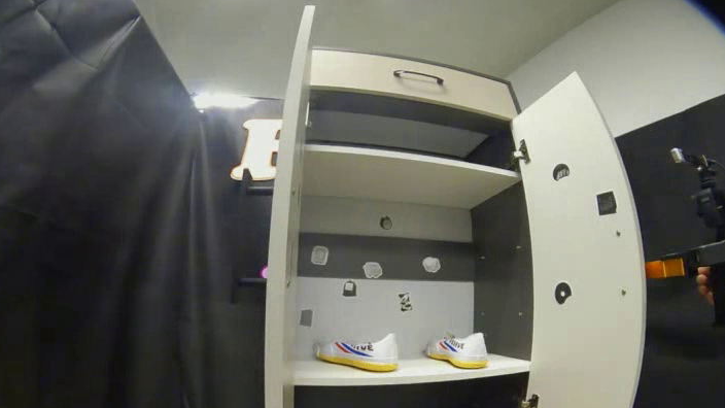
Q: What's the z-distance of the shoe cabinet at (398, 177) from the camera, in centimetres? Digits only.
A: 75.2
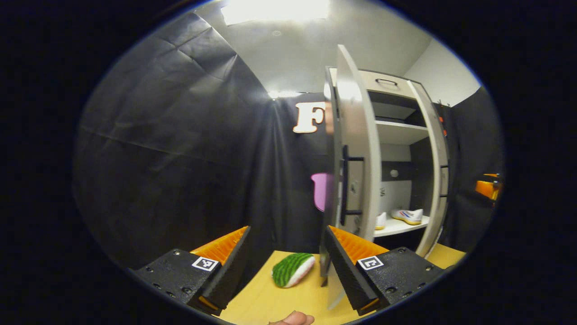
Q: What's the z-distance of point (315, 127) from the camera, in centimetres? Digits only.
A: 109.0
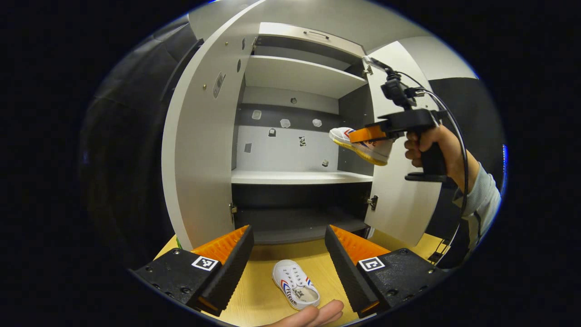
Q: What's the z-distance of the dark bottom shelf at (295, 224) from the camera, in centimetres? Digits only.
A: 46.1
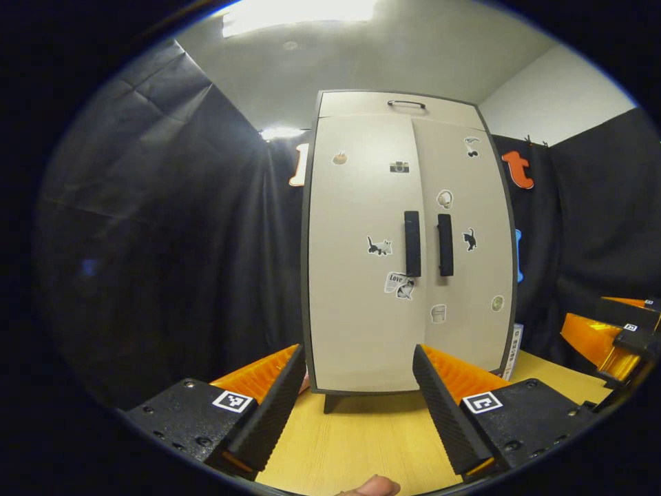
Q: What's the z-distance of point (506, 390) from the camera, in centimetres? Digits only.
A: 5.2
